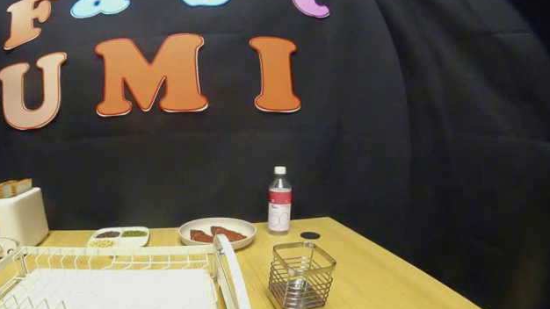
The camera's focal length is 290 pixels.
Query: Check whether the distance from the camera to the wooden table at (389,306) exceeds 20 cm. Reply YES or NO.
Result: YES
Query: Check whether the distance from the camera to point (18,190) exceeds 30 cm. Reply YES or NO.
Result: YES
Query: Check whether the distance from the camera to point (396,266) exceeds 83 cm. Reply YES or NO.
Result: NO
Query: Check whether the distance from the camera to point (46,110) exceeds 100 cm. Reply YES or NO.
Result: NO
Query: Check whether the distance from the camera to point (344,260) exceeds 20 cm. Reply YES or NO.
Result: YES
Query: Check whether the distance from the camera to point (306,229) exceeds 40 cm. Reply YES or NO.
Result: YES
